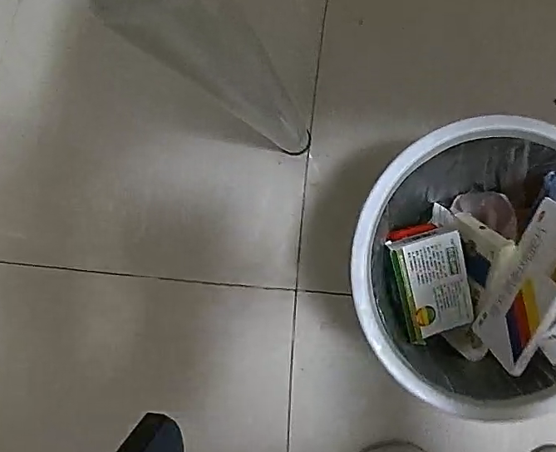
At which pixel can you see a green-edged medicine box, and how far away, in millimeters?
(435, 280), 439 millimeters

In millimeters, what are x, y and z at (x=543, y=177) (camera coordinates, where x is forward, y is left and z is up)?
(401, -230, 46)

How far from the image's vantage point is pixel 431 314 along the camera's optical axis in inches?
17.39

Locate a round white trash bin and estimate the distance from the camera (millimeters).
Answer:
[386,351], 380 millimeters

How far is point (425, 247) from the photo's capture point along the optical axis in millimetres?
440

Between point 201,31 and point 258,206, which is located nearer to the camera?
point 201,31

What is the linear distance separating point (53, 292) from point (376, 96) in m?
0.546

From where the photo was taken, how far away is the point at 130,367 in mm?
685

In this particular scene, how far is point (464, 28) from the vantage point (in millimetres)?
629

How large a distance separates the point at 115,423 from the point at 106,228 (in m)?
0.280

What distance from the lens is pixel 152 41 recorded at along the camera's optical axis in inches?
10.97

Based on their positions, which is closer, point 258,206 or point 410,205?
point 410,205

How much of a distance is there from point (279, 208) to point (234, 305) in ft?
0.454

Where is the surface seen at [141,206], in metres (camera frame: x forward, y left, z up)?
(0.699, 0.193, 0.029)

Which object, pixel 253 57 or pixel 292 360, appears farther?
pixel 292 360

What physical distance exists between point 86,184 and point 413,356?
537mm

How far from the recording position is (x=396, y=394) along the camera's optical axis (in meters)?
0.609

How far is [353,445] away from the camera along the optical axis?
24.20 inches

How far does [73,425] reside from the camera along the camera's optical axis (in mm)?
701
